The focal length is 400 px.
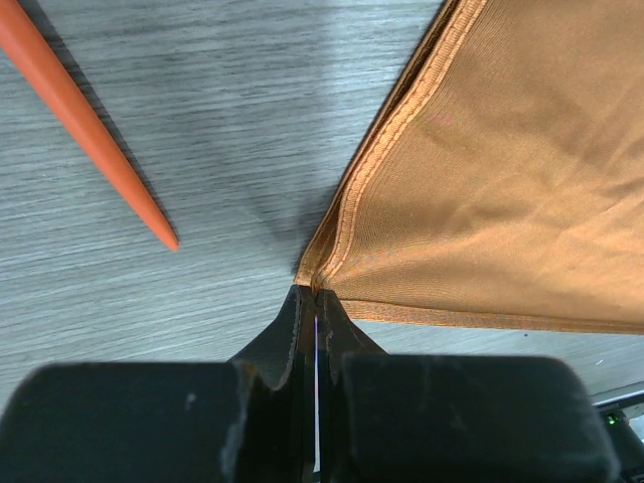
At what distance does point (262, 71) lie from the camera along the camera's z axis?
0.350 ft

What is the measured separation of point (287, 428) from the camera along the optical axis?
55mm

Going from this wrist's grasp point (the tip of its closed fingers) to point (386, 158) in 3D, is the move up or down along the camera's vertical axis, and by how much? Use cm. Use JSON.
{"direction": "up", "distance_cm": 4.8}

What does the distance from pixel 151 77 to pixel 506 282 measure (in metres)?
0.204

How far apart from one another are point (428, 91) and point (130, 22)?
8.4 cm

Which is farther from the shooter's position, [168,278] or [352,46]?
[168,278]

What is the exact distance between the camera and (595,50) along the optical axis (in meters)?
0.128

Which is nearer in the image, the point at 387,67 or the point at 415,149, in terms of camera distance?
the point at 387,67

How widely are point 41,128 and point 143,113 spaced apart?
1.02 inches

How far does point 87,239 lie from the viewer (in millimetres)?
130

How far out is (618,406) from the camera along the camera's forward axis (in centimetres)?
48.6

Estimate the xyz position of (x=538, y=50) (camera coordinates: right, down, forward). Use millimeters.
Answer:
(68, -61, 124)

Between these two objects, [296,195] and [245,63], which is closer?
[245,63]

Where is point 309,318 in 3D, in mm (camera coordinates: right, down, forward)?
(-4, 20, 108)

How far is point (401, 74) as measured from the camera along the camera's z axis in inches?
4.63

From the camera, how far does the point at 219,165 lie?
124mm

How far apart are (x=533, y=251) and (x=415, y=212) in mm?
87

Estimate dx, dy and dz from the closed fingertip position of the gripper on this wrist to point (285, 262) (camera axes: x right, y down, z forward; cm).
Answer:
(-1.2, -1.1, 1.3)

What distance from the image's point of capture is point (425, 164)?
0.145 m

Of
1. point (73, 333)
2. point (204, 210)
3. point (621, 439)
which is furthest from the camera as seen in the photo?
point (621, 439)

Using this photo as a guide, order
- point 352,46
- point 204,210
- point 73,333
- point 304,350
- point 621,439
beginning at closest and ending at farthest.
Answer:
point 304,350
point 352,46
point 204,210
point 73,333
point 621,439

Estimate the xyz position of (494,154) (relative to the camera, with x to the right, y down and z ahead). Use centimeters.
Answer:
(6.5, -3.4, 14.9)

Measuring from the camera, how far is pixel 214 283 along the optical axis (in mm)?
160

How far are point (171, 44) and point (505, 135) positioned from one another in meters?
0.115

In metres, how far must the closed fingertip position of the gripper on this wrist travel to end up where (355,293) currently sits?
0.045

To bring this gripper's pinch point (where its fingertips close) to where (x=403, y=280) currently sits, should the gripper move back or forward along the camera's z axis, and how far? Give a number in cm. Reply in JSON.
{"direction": "forward", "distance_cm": 4.6}

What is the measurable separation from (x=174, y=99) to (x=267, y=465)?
0.309 ft
